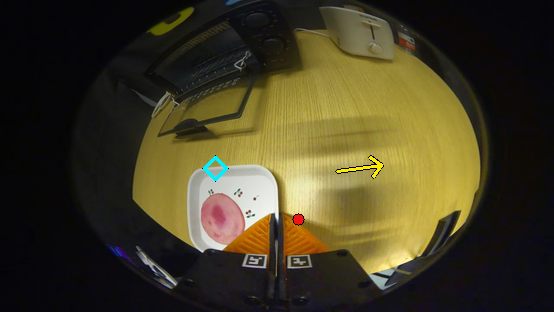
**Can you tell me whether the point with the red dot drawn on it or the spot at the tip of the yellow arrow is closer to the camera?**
spot at the tip of the yellow arrow

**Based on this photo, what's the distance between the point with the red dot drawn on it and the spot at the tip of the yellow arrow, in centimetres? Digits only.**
12.0

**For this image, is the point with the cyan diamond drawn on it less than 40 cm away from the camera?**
yes

